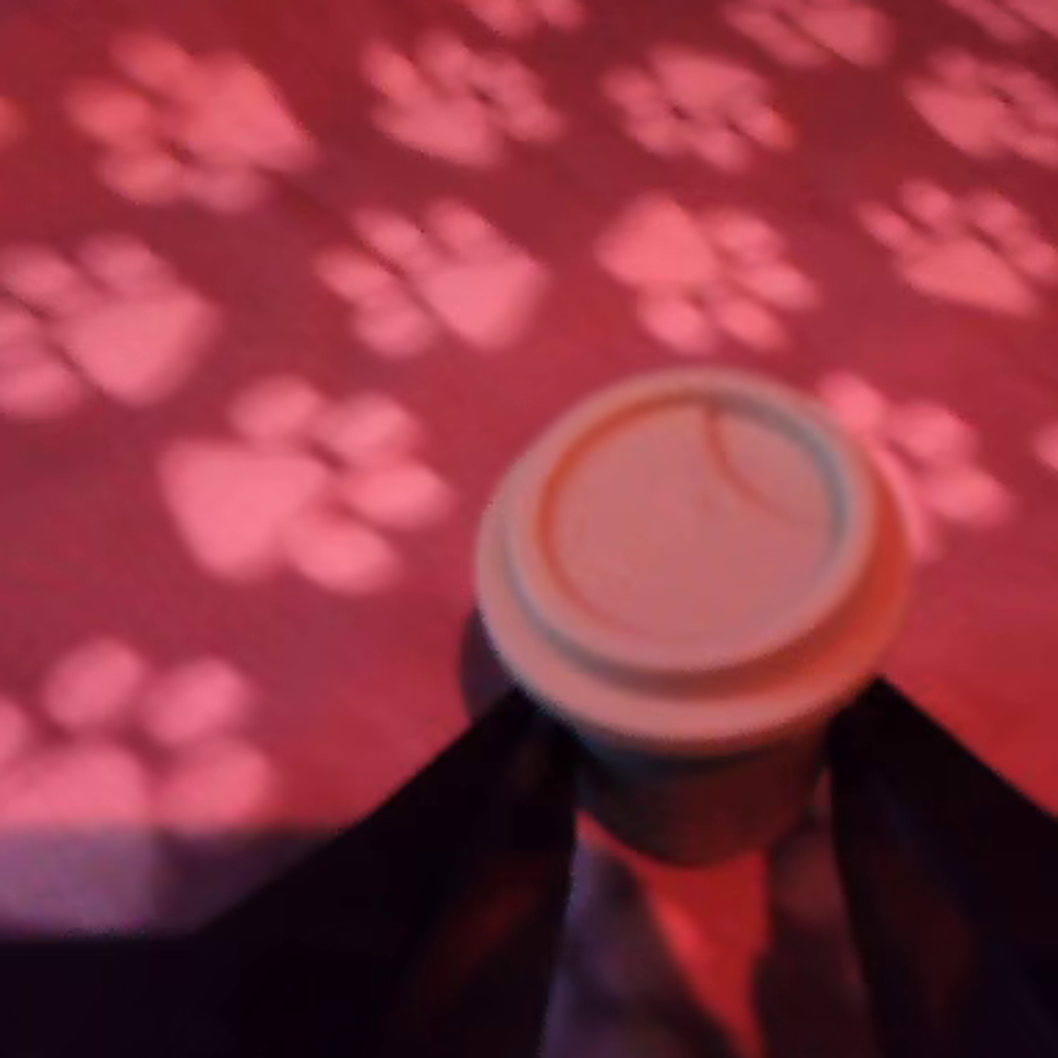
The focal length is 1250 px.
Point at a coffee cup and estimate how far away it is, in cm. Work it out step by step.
Location: (696, 547)
Endpoints: (537, 702), (891, 494)
Apparent span = √((891 − 537)² + (702 − 494)²) = 411 px
Real span ≈ 3.1 cm
Depth = focal length × real span / apparent span = 1250 × 3.1 / 411 = 9.4 cm
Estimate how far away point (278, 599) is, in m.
0.146
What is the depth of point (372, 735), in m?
0.136
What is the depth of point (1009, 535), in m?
0.165
